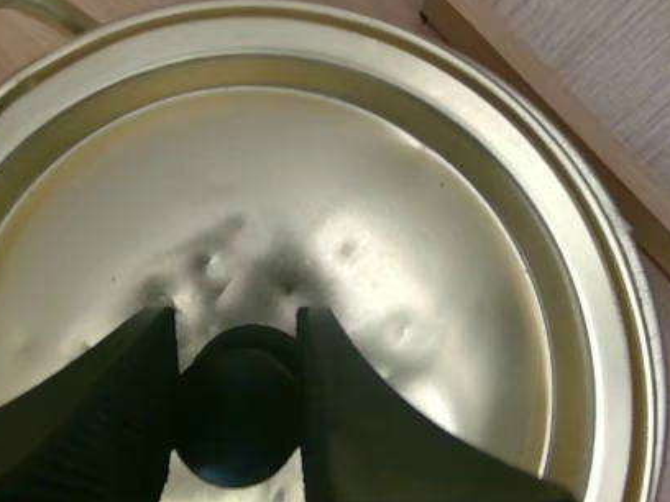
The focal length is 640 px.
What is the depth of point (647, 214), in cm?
18.6
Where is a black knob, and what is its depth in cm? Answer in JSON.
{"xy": [238, 414], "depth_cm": 11.5}
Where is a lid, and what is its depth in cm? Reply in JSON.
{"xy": [309, 192], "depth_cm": 14.3}
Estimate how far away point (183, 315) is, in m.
0.143
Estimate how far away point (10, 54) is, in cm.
22.6
